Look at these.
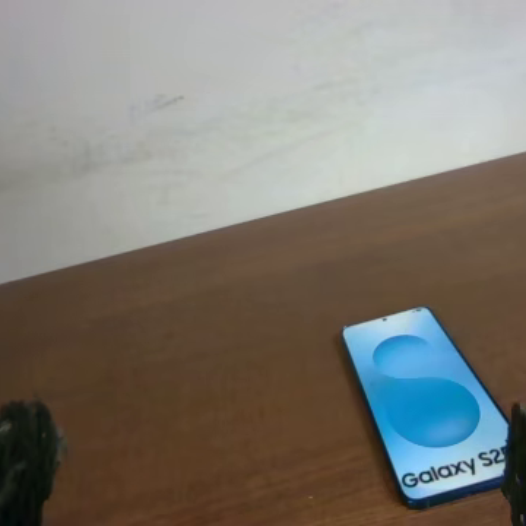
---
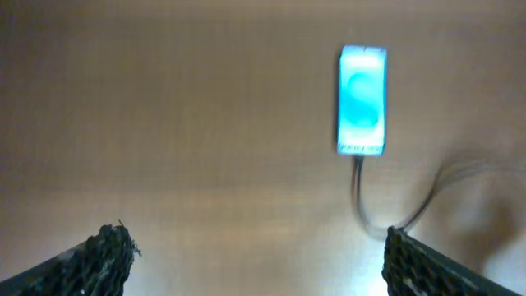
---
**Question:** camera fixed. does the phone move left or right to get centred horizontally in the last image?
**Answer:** Left.

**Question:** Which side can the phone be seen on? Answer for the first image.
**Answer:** Right.

